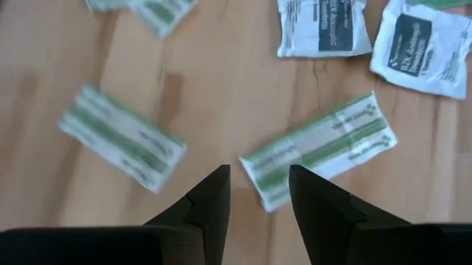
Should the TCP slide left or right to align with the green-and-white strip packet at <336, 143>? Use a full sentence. Relative to my fingers, the green-and-white strip packet at <336, 143> is on my right.
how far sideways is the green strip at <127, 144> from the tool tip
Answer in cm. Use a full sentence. The arm's lateral step to align the jaws with the green strip at <127, 144> is 8.0 cm to the left.
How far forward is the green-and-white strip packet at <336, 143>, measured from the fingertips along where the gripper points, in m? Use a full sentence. To be level with the green-and-white strip packet at <336, 143>, the gripper must still advance 0.029 m.
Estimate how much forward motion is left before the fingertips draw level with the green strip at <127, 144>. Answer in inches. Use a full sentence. For the fingertips to be even with the green strip at <127, 144>, the arm must advance 1.5 in.
